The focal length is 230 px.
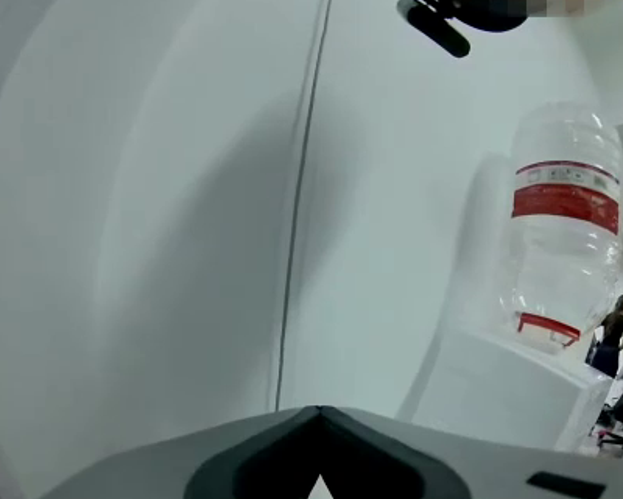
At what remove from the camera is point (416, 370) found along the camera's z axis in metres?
0.410

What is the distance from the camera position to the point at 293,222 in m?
0.351

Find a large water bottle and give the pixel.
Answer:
(566,219)

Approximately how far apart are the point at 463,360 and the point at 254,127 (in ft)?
1.721

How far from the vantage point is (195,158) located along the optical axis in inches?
12.43

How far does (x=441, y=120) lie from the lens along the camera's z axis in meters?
0.416

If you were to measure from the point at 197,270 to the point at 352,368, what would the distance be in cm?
30.4

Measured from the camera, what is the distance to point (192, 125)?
12.32 inches

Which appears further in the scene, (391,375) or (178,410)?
(391,375)

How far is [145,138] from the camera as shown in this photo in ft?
0.975

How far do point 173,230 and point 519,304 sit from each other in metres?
0.679

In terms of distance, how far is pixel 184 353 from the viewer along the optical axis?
30.9 cm

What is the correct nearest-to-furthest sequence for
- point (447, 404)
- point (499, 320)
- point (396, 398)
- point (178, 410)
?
point (178, 410) → point (447, 404) → point (396, 398) → point (499, 320)

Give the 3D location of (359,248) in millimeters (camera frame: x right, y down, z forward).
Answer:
(76, -2, 376)

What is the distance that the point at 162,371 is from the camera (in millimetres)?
299

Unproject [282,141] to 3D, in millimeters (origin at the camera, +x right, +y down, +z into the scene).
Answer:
(-43, -162, 345)

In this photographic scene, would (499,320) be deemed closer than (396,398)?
No

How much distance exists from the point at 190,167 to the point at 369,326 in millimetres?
375
